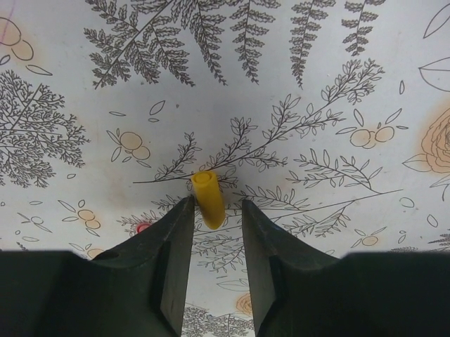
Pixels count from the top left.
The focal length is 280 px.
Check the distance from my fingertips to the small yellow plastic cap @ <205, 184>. 0.020 m
